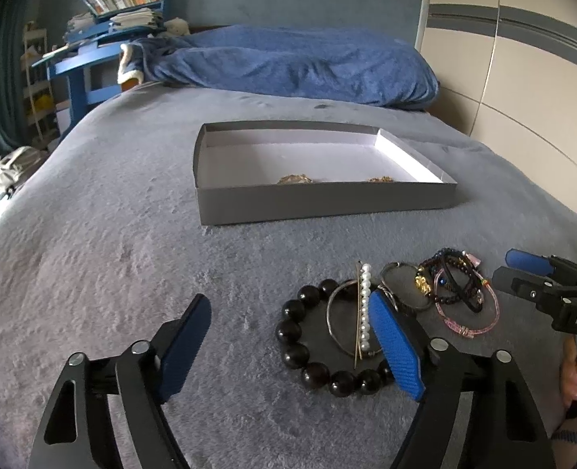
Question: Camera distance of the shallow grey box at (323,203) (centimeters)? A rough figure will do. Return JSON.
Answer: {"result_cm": 21}

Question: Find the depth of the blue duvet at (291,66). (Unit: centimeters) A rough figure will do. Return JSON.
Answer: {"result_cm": 82}

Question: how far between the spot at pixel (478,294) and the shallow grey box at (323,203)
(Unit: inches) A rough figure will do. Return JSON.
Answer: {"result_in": 6}

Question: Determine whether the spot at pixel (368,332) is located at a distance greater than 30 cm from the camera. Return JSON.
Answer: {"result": false}

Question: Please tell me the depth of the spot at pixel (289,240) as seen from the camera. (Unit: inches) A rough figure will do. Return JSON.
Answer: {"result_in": 8}

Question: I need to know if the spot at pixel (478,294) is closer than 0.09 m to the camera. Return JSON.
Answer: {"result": false}

